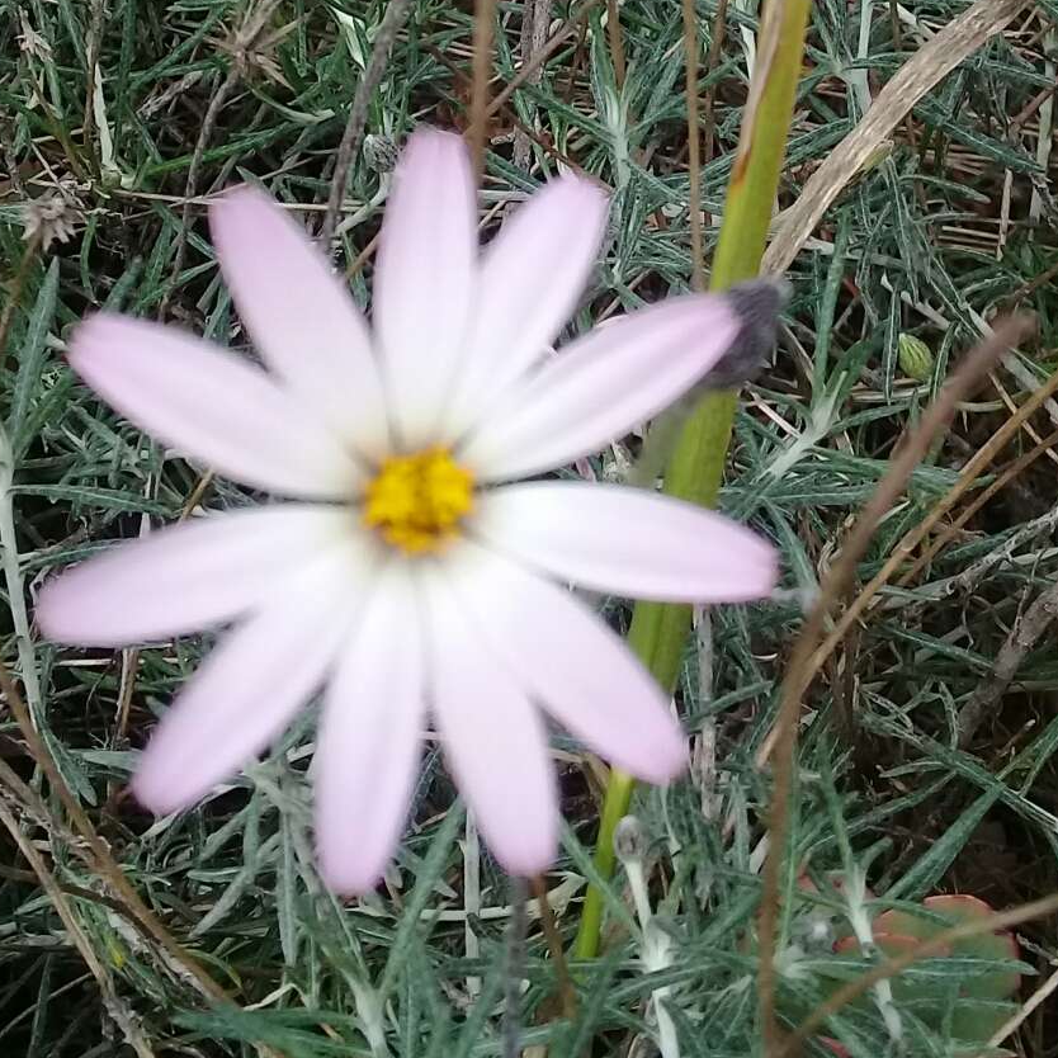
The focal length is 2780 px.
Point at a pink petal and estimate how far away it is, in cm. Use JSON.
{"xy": [371, 740], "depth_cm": 15.5}
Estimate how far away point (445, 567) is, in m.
0.162
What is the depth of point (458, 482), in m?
0.167
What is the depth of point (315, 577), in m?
0.161
